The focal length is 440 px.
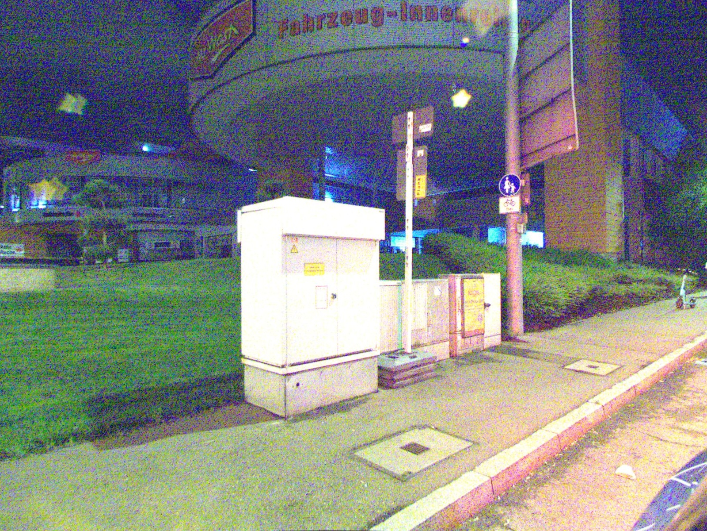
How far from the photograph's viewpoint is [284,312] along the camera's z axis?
12.6 ft

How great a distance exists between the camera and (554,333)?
336 inches

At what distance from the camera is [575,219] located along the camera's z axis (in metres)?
25.6

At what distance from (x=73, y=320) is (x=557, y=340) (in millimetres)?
7560

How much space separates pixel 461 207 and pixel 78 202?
40.2m

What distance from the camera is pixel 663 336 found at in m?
8.59

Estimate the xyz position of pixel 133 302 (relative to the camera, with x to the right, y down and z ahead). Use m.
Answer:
(-3.51, 0.57, 6.84)

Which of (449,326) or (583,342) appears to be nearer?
(449,326)

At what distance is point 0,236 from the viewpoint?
2018 inches

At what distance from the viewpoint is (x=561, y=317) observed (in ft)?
34.8

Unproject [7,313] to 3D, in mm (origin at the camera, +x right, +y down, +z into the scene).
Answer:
(-4356, 578, 5320)

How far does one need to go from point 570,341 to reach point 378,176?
1742 inches

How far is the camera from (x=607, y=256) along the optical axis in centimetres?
2263

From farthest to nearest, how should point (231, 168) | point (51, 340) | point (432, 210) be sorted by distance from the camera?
point (231, 168) > point (432, 210) > point (51, 340)

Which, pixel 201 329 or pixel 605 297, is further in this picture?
pixel 605 297

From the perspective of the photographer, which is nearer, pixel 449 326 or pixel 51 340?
pixel 51 340

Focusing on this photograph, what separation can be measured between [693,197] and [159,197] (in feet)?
184

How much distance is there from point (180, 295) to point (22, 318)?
2866mm

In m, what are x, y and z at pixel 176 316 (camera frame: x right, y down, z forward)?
(-2.68, 0.75, 6.52)

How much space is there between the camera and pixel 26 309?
5.55m

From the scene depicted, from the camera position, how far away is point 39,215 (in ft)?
153

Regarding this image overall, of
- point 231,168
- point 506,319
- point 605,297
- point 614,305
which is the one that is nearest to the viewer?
point 506,319

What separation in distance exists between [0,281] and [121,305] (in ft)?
6.20
